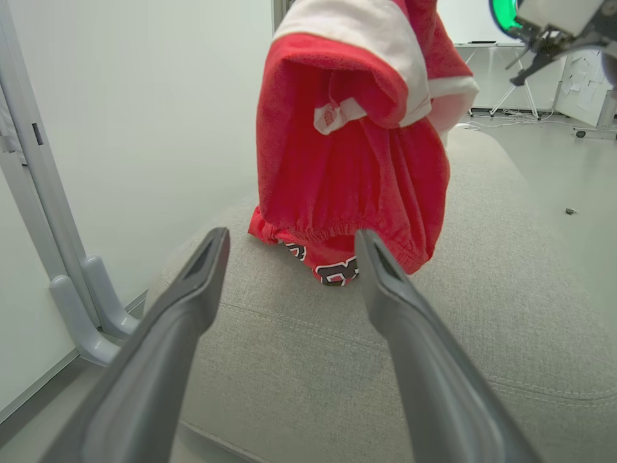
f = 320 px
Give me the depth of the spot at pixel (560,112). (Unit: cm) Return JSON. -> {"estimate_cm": 292.6}
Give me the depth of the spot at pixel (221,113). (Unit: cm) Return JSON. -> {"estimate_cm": 93.0}
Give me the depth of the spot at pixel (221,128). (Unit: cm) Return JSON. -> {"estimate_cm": 94.1}
